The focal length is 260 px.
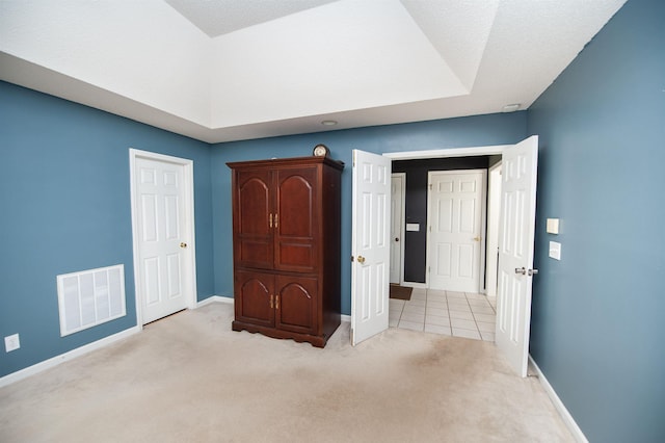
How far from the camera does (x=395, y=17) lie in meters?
1.99

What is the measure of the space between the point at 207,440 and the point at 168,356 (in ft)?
4.09

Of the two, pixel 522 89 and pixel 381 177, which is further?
pixel 381 177

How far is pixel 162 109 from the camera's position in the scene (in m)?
2.64

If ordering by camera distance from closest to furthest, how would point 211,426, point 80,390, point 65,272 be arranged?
point 211,426 → point 80,390 → point 65,272

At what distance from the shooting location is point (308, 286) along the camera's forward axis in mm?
2816

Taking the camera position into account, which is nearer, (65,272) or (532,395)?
(532,395)

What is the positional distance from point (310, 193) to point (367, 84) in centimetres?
117

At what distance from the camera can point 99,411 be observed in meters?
1.85

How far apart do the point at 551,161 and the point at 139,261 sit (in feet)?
13.8

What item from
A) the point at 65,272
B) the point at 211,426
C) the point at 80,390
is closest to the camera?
the point at 211,426

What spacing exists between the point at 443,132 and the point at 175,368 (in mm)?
3572

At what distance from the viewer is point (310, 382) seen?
2.18 metres

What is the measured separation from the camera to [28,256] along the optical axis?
2.21 metres

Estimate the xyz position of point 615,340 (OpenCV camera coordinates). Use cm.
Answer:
(143, 60, 133)

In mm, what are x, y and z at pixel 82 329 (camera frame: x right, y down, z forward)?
(-2421, 1042, 2555)

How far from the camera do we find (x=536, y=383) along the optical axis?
215 centimetres

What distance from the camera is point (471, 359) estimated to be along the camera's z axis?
8.23ft

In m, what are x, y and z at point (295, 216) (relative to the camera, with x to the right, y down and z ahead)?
(-0.39, -0.05, 2.81)

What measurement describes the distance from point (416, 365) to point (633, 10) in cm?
267

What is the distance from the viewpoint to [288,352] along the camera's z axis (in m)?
2.65

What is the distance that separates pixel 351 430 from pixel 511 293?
5.96ft
